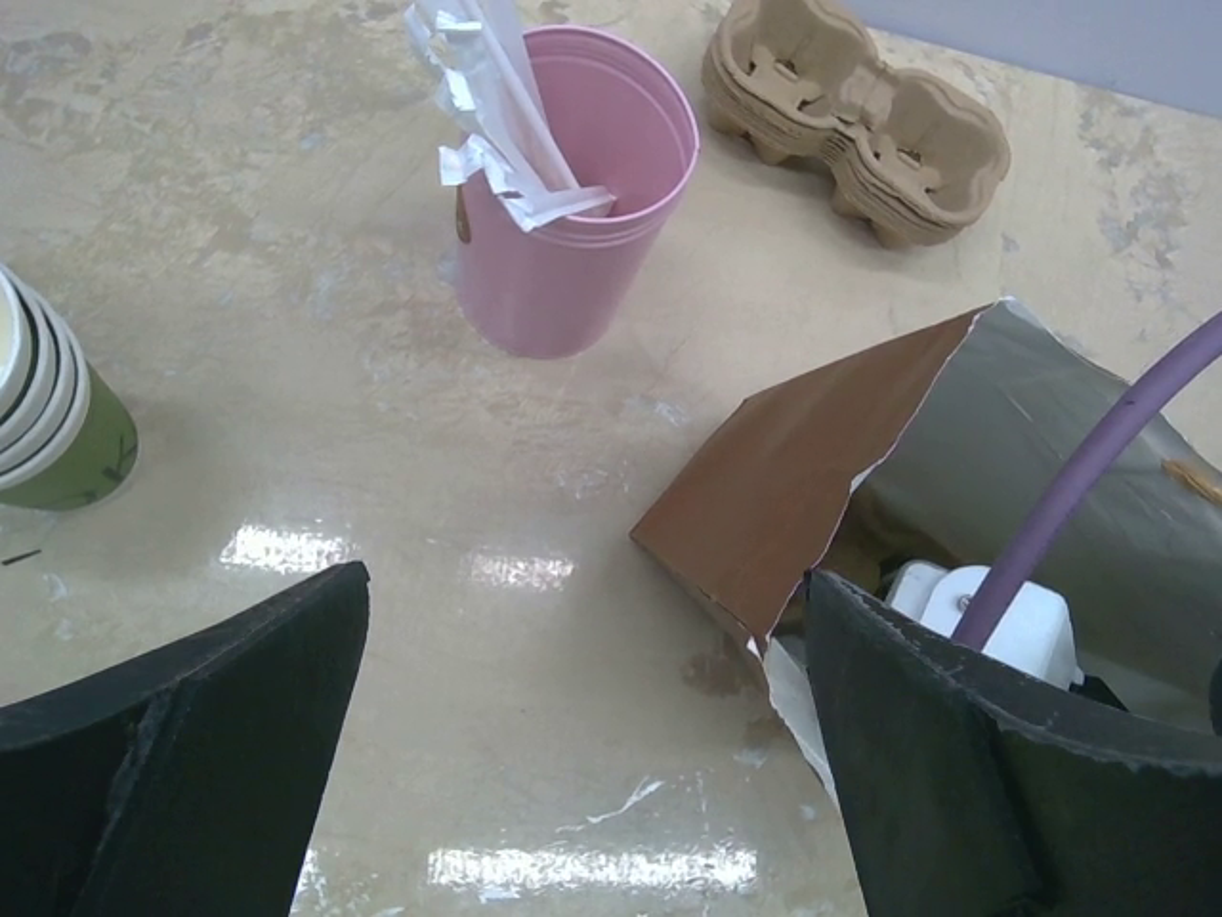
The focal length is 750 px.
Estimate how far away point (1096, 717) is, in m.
0.078
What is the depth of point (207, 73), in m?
0.458
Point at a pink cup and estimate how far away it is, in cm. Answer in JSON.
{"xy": [541, 291], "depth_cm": 38.2}
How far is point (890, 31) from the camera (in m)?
0.613
